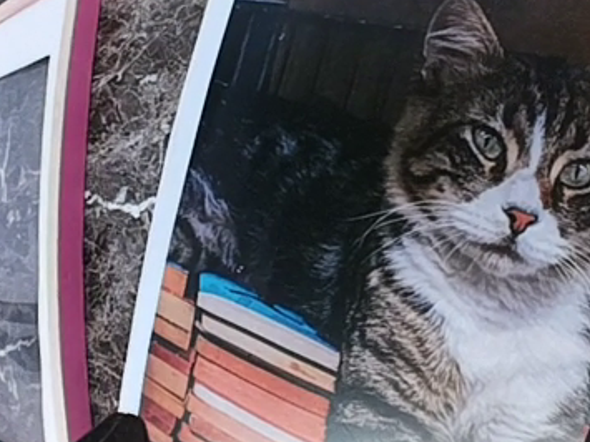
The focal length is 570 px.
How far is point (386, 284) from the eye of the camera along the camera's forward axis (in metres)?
0.21

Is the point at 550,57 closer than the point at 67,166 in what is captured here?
Yes

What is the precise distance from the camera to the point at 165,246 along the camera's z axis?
28.7 centimetres

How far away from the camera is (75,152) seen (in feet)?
1.12

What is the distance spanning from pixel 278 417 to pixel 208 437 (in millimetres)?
48

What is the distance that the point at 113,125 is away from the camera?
330 millimetres

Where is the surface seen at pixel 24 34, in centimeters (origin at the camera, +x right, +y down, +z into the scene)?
(-21.7, -14.0, 39.8)

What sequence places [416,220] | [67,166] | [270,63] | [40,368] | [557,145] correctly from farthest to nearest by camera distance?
[40,368], [67,166], [270,63], [416,220], [557,145]

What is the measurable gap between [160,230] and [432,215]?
148 mm

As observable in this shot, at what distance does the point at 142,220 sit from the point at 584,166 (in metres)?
0.23

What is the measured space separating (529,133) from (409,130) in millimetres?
46

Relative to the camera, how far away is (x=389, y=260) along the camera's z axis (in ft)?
0.69

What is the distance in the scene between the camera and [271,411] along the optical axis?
244 millimetres

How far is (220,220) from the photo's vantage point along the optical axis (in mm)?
264

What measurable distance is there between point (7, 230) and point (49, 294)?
0.11 metres

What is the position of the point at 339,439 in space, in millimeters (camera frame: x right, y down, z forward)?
(17, 90, 222)

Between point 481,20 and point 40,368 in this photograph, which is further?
point 40,368

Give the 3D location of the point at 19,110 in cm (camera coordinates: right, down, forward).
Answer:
(-22.4, -8.3, 41.7)

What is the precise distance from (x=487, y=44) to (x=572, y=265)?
84 mm

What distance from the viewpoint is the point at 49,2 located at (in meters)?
0.37

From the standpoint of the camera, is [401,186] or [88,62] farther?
[88,62]

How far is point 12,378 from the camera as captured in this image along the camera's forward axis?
41.1 cm

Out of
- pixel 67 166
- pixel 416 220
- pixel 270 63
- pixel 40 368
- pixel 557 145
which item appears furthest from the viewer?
pixel 40 368
